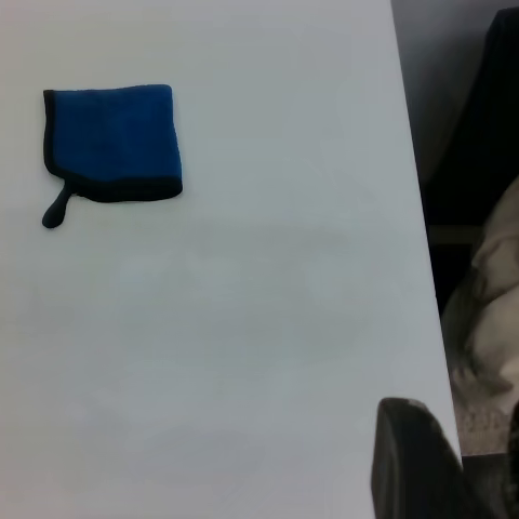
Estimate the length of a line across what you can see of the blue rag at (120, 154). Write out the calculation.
Real size ≈ 11.3 cm
Edge pixels: (44, 159), (178, 152)
Size in pixels = √((178 - 44)² + (159 - 152)²) = 134 px
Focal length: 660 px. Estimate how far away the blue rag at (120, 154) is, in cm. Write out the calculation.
Distance from the camera = focal length · real size / size in pixels = 660 · 11.3 / 134 = 55.7 cm
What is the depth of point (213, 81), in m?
0.615
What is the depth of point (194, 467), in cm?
44.8
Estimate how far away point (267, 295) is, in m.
0.513
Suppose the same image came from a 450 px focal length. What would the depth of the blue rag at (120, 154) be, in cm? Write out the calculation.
Distance from the camera = focal length · real size / size in pixels = 450 · 11.3 / 134 = 37.9 cm
